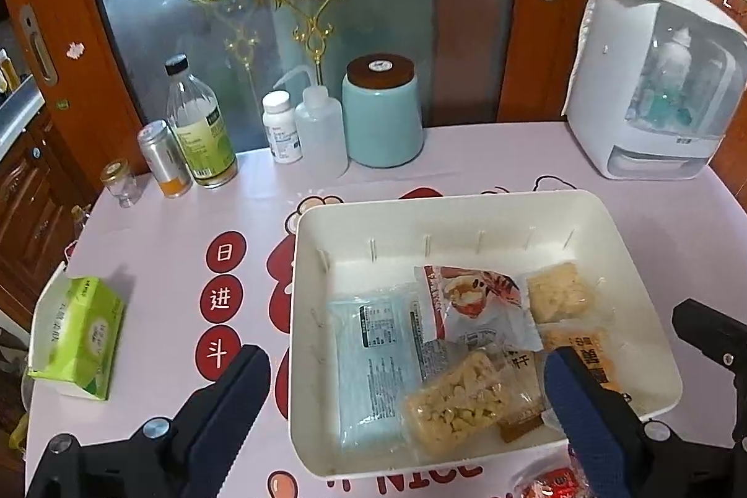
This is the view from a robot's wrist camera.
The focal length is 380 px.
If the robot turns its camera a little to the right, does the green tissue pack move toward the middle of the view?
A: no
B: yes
A
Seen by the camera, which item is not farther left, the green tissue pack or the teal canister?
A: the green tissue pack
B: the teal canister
B
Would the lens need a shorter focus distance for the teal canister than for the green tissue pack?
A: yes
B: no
B
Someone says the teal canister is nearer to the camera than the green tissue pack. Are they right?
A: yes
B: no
B
